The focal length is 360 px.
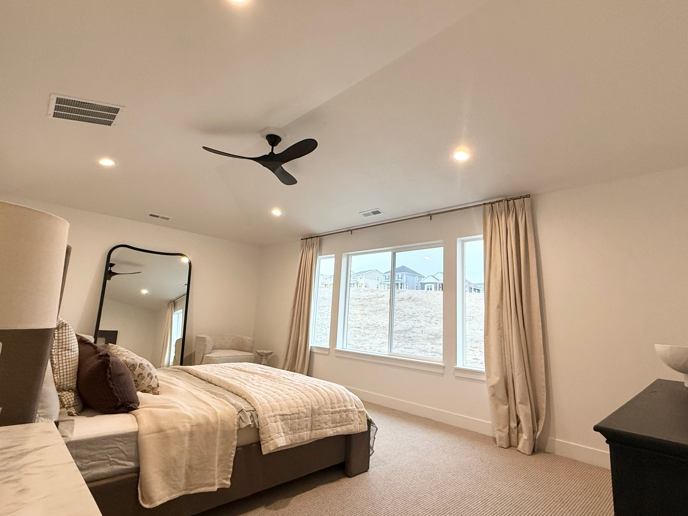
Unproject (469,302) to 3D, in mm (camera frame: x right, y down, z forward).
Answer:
(1444, 509, 4159)

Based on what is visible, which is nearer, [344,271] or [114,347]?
[114,347]

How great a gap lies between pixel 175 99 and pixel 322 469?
10.0ft

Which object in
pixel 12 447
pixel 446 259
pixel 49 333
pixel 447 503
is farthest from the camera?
pixel 446 259

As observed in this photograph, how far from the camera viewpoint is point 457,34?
2.20m

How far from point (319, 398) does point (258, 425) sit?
0.49 metres

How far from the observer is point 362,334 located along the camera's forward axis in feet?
17.5

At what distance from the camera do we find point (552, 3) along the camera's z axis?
1.92 m

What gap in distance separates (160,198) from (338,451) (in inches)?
156

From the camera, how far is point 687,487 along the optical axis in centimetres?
74

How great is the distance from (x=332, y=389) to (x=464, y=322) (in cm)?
205

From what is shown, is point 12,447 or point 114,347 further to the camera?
point 114,347

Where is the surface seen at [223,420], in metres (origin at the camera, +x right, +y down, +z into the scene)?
(-0.70, 0.94, 2.13)

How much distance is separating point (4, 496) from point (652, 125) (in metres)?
3.70

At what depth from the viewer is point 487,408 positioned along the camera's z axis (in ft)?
12.2

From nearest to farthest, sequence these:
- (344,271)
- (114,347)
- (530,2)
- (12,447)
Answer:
(12,447)
(530,2)
(114,347)
(344,271)

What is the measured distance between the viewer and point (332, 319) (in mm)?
5658

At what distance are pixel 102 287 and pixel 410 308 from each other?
435cm

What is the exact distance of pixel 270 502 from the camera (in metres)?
2.31

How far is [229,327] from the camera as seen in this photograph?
6.52 meters

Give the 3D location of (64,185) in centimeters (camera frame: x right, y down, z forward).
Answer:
(-337, -88, 443)

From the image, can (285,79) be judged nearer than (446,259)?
Yes

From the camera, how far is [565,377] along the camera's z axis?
10.6ft
